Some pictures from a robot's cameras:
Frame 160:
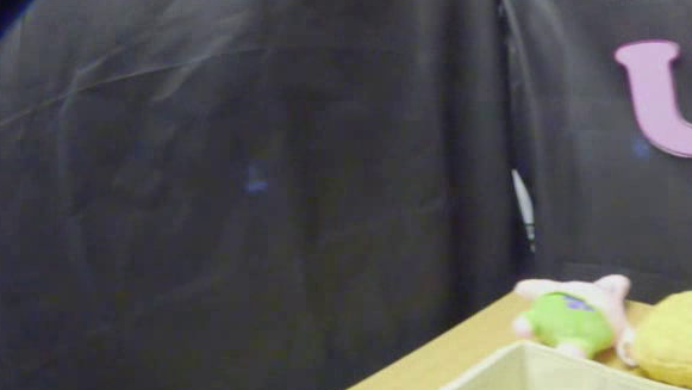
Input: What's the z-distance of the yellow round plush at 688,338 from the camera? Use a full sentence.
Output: The z-distance from the camera to the yellow round plush at 688,338 is 304 mm.
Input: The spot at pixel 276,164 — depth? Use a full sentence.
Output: The depth of the spot at pixel 276,164 is 701 mm.
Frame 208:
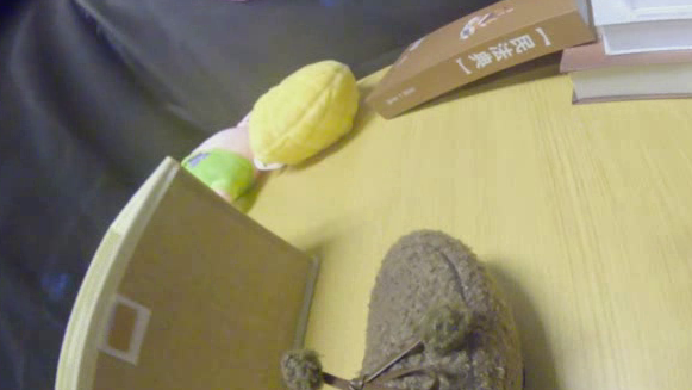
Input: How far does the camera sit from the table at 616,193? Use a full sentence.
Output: Relative to the camera, the table at 616,193 sits at a depth of 216 mm.
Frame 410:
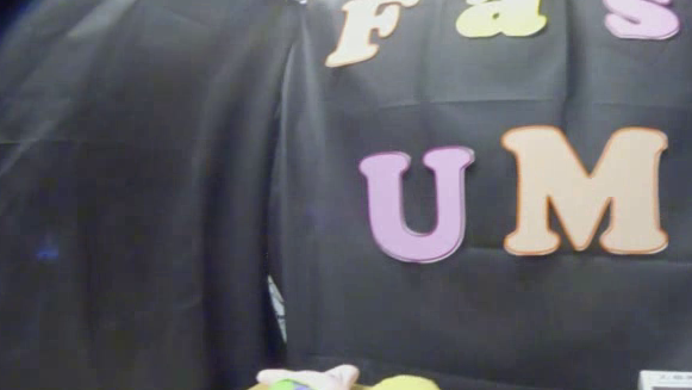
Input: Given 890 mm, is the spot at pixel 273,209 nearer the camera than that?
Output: no
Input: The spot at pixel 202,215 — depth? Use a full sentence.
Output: The range from the camera to the spot at pixel 202,215 is 1013 mm.
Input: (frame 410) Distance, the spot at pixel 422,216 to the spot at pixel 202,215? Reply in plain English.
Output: Straight-line distance, the spot at pixel 422,216 to the spot at pixel 202,215: 587 mm.
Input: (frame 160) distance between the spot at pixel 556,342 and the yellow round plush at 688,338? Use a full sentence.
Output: From the spot at pixel 556,342 to the yellow round plush at 688,338 it is 199 mm.
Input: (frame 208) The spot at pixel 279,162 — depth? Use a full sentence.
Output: Relative to the camera, the spot at pixel 279,162 sits at a depth of 528 mm.
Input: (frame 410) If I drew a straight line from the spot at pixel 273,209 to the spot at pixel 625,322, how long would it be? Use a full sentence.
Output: The real-world distance between the spot at pixel 273,209 and the spot at pixel 625,322 is approximately 1043 mm.
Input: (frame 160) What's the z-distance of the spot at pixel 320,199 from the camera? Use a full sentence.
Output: The depth of the spot at pixel 320,199 is 728 mm.
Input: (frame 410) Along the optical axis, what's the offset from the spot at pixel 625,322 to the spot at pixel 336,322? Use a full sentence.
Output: The range offset of the spot at pixel 336,322 beyond the spot at pixel 625,322 is 465 mm.
